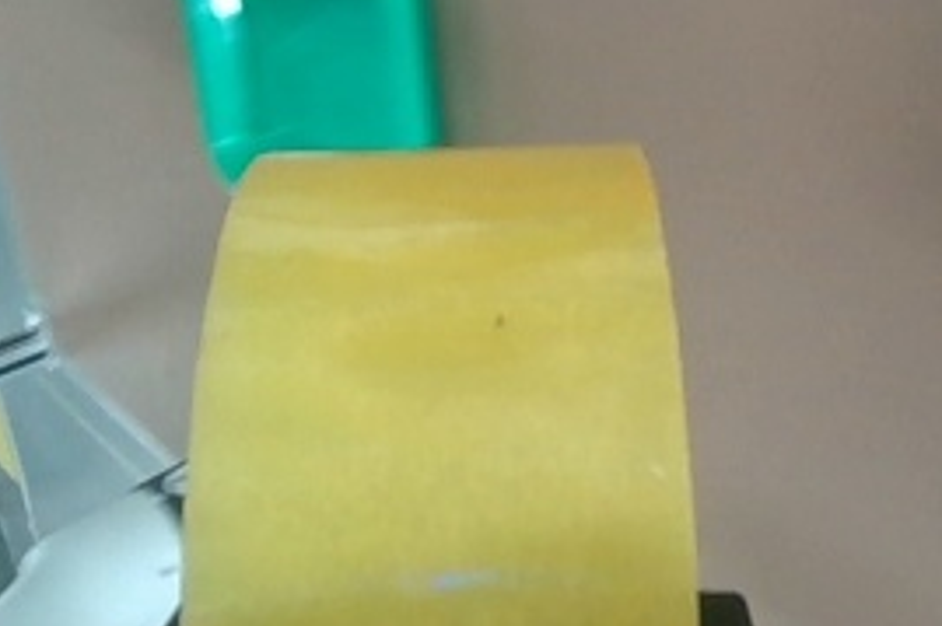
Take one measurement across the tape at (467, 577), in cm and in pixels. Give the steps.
Actual span ≈ 4.6 cm
Opposite edges: (190, 577), (695, 577)
Apparent span = 695 - 190 = 505 px
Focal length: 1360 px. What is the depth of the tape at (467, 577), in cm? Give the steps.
Distance = focal length * actual span / apparent span = 1360 * 4.6 / 505 = 12.4 cm
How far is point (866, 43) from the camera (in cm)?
55.9
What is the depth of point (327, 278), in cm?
13.9
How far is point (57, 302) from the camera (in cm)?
152.4
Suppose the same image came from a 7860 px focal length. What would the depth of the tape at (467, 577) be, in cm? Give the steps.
Distance = focal length * actual span / apparent span = 7860 * 4.6 / 505 = 71.6 cm
